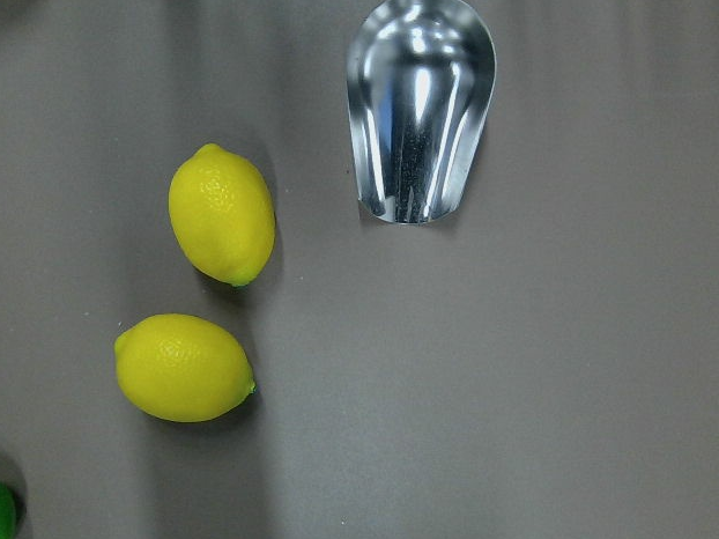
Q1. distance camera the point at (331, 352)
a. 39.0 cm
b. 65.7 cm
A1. a

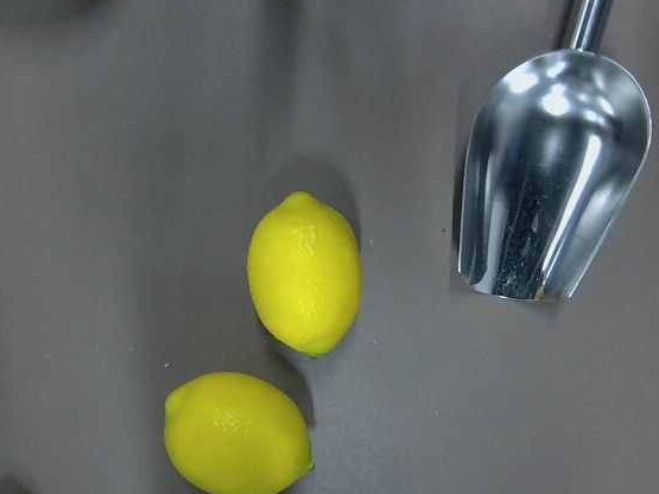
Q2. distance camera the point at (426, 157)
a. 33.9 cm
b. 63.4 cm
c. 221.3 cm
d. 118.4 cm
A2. a

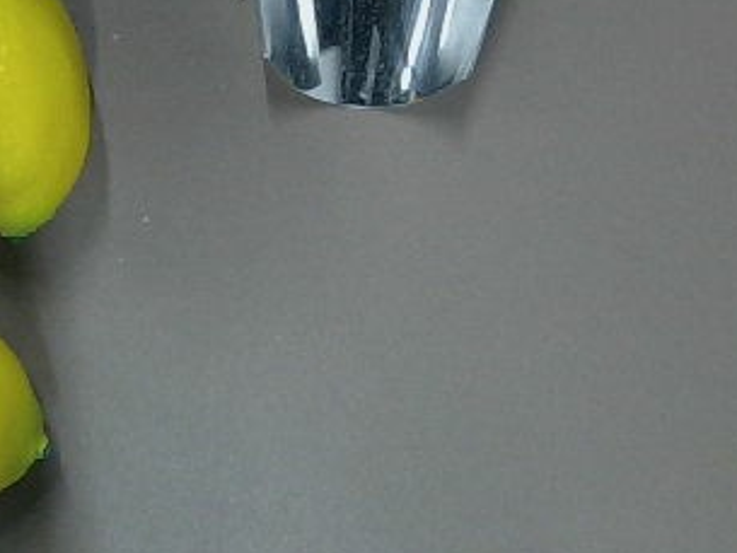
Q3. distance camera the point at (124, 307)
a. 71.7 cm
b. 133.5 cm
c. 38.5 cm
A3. c

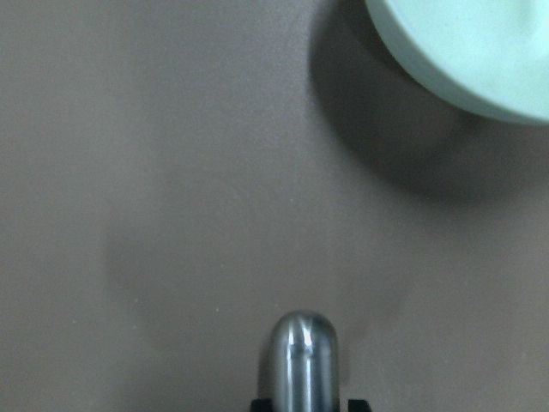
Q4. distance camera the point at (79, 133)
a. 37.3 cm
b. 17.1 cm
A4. b

